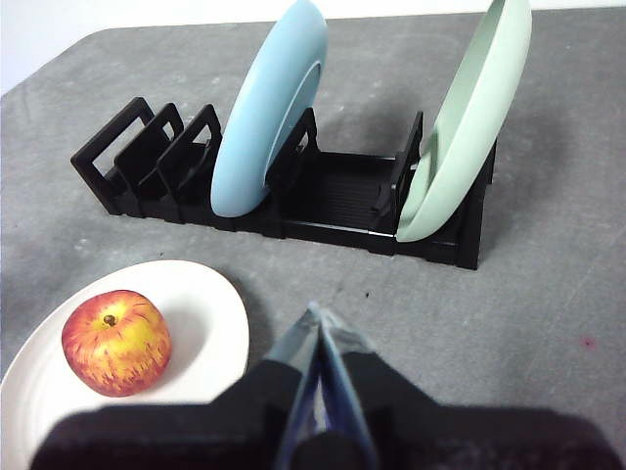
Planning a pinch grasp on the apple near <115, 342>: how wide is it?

That'd be about 8 centimetres.

